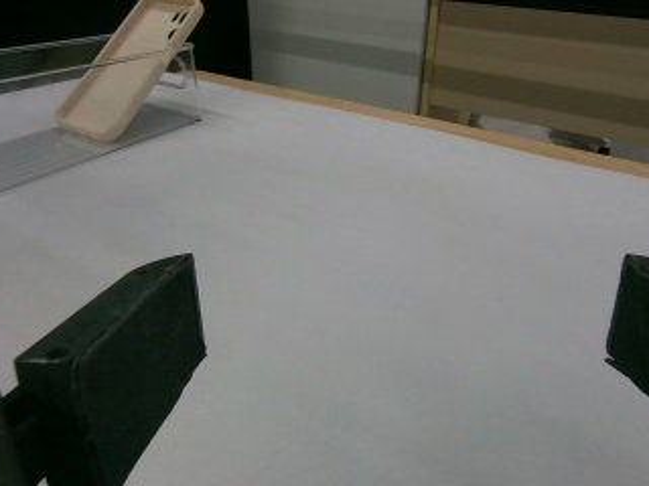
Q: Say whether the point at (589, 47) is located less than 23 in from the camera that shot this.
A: no
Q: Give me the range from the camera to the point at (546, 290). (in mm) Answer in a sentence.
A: Seen from the camera, the point at (546, 290) lies at a depth of 239 mm.
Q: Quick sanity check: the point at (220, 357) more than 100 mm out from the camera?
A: yes
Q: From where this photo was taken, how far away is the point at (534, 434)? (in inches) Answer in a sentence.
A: The camera sees the point at (534, 434) at a depth of 6.7 in.
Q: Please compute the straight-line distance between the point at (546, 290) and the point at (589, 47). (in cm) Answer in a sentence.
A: Measured in 3D, the distance from the point at (546, 290) to the point at (589, 47) is 125.6 cm.
